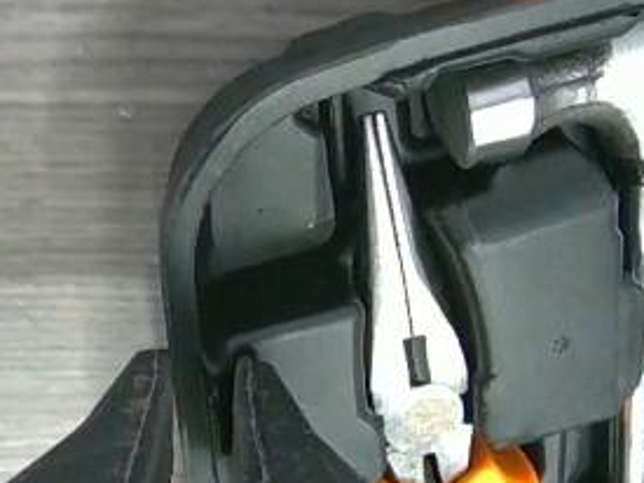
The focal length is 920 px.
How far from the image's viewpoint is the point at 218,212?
0.16 meters

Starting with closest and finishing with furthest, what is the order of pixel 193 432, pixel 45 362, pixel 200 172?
pixel 200 172, pixel 193 432, pixel 45 362

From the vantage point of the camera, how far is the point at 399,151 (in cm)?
15.3

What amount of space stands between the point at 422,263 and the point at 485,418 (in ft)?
0.11

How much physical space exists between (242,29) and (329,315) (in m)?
0.05

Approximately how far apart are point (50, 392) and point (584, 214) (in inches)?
3.99

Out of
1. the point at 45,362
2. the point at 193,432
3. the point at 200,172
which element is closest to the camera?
the point at 200,172

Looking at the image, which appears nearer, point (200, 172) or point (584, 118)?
point (200, 172)

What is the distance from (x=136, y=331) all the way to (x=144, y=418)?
6.3 centimetres

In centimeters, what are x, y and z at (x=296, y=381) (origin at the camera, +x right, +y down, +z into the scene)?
(-0.4, 2.3, 15.4)

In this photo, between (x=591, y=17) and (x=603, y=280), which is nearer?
(x=591, y=17)

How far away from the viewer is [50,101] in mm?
149

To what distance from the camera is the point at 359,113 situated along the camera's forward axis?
14.8cm

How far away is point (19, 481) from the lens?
0.289 ft

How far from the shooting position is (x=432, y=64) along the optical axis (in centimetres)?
13.8

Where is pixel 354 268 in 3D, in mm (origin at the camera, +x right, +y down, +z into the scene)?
(5, 5, 160)

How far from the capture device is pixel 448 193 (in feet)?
0.51

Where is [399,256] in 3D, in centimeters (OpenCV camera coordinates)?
(1.3, 0.3, 15.6)

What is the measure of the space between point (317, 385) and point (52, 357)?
0.05 meters

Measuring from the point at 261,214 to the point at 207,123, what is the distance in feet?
0.10

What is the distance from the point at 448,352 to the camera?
0.538ft

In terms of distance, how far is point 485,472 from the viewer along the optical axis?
0.582 feet
